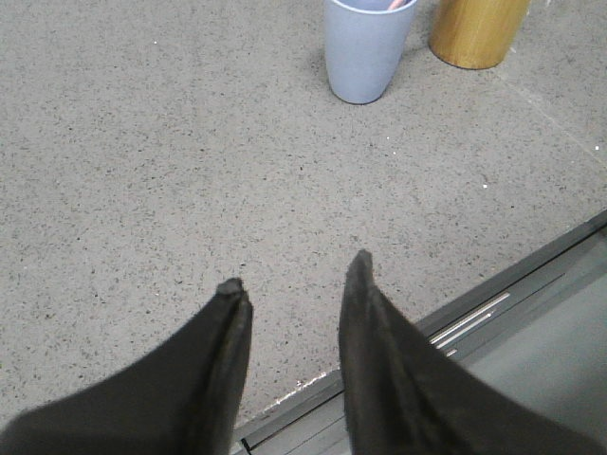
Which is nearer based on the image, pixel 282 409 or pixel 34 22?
pixel 282 409

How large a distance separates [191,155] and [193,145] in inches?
0.49

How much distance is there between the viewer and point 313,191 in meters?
0.389

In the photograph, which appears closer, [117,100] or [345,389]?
[345,389]

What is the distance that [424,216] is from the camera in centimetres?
37.6

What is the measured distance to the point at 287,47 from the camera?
494 mm

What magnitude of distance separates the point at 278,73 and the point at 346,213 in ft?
0.591

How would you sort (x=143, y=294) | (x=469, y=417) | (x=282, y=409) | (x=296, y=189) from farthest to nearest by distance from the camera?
1. (x=296, y=189)
2. (x=143, y=294)
3. (x=282, y=409)
4. (x=469, y=417)

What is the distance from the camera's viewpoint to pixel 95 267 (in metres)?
0.347

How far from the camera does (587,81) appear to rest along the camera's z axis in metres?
0.469

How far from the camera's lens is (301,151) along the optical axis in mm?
414

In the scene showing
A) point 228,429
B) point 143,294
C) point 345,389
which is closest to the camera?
point 228,429

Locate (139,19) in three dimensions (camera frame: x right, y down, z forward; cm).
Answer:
(-18.2, -20.7, 51.8)

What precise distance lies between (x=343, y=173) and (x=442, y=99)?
13.6 cm

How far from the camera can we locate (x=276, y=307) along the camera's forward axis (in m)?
0.331

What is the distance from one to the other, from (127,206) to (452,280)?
0.261 metres

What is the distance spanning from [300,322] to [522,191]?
0.714 feet

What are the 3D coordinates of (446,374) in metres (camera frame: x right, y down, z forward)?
(0.023, 0.028, 0.077)

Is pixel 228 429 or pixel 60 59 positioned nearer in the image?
pixel 228 429

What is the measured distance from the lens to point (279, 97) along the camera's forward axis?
0.452 m

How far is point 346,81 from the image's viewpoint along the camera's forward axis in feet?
1.386

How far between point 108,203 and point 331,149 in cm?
19.3

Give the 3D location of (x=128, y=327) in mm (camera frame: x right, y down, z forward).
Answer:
(-121, 83, 322)
